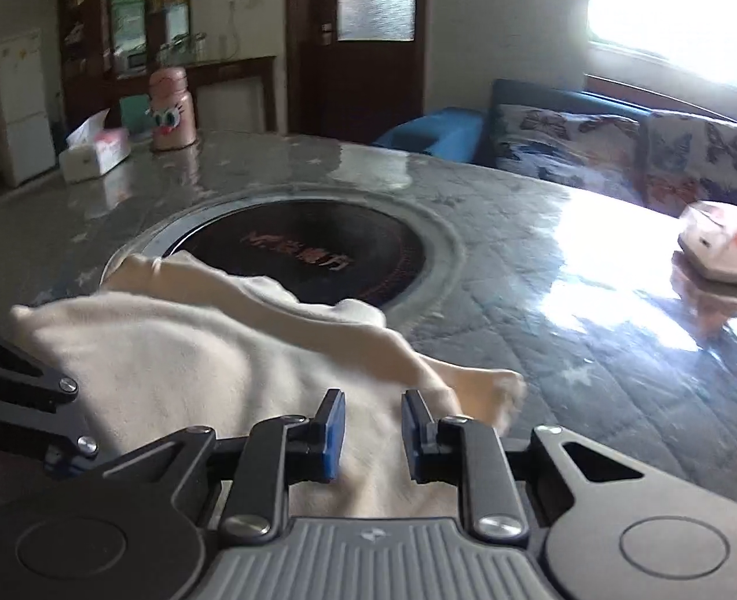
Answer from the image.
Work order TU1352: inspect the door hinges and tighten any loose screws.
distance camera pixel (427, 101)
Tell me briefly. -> Estimated at 1.96 meters.
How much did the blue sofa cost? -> The photo can't show what the sofa cost.
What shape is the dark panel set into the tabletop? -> The dark panel is round.
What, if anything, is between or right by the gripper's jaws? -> Beige cloth
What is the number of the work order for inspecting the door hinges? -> TU1352
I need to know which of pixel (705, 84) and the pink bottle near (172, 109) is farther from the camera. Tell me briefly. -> It's pixel (705, 84).
